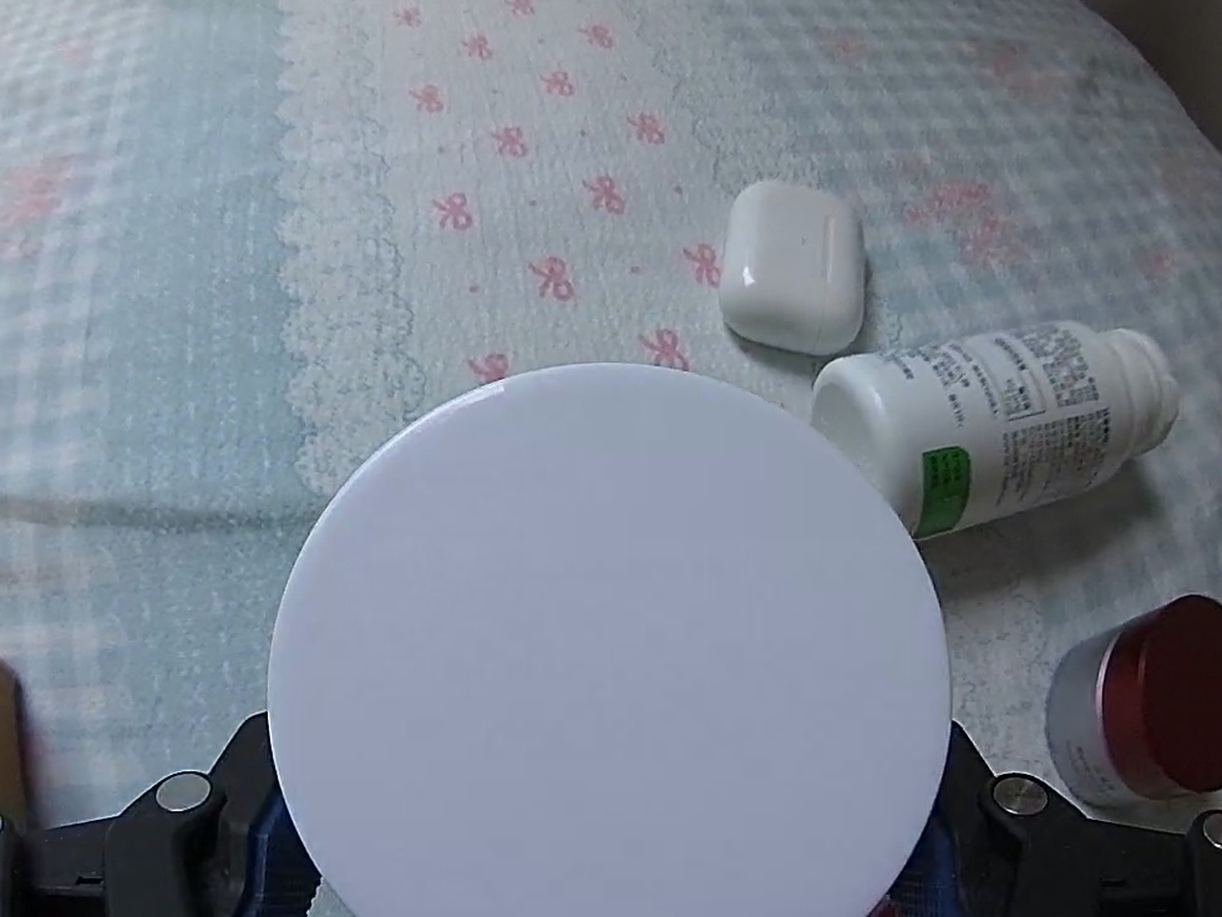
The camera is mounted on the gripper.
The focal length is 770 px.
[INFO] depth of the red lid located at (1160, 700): 0.140 m
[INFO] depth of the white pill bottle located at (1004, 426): 0.163 m
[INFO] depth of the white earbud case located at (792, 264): 0.214 m
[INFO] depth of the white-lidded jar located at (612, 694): 0.071 m
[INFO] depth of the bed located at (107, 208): 0.222 m
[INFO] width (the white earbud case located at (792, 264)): 0.043 m
